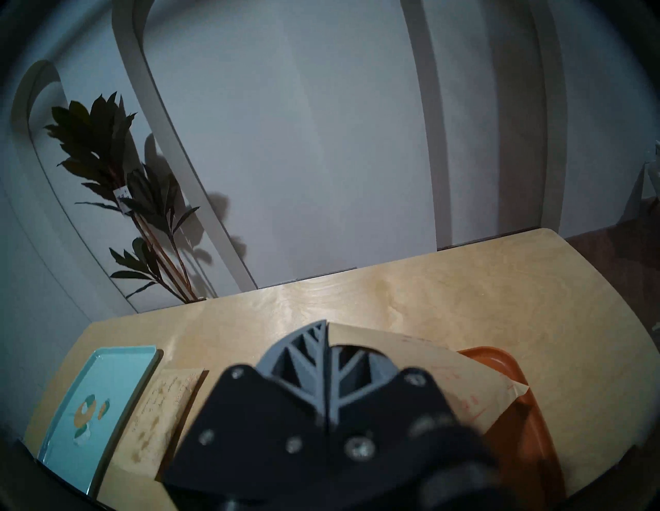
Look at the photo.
> Camera distance of the spot at pixel (104, 228) in cm?
166.9 centimetres
> quick check: the spot at pixel (337, 11) or the spot at pixel (430, 231) closer to cam?
The spot at pixel (337, 11)
> In terms of distance to the camera, which is greater: the spot at pixel (563, 129) or the spot at pixel (217, 412)?
The spot at pixel (563, 129)
> distance camera the spot at pixel (272, 227)
Give it in cm.
164.6 centimetres
